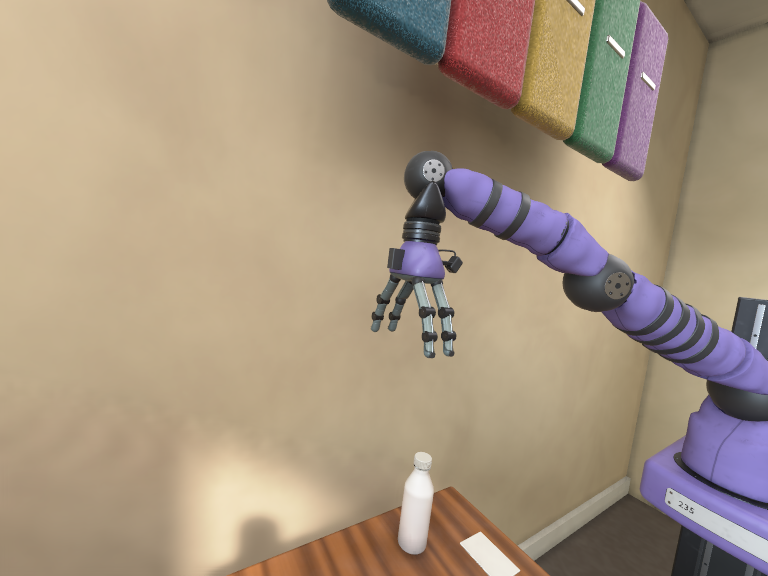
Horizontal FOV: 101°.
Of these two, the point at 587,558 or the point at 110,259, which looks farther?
the point at 587,558

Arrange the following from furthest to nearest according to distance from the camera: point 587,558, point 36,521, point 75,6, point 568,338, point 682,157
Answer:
point 682,157 → point 587,558 → point 568,338 → point 36,521 → point 75,6

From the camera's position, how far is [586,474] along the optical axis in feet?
5.53

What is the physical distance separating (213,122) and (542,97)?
0.68m

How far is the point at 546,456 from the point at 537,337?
0.60 metres

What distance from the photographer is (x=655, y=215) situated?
1.72 metres

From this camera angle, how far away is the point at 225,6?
0.57 m

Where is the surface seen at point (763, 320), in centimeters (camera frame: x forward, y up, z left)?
(68.5, -7.0, -81.7)

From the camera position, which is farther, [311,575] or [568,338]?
[568,338]

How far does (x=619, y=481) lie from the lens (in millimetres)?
1948

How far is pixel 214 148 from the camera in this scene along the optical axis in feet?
1.94

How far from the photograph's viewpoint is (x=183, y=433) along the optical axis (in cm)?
62.8

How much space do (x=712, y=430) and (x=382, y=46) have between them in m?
1.04

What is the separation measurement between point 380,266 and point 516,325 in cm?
64.0

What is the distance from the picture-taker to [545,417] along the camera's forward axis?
1.38 meters

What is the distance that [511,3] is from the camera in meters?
0.61

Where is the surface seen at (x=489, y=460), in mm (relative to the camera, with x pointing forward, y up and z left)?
(1196, -649, -397)

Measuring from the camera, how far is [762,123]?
161.6cm

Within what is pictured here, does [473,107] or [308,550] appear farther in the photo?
[473,107]

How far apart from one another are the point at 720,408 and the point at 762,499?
144mm

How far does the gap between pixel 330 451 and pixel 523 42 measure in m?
1.02

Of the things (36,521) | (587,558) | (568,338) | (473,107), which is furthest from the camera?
(587,558)

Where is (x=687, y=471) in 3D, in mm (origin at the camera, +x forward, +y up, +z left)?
(597, -345, -570)
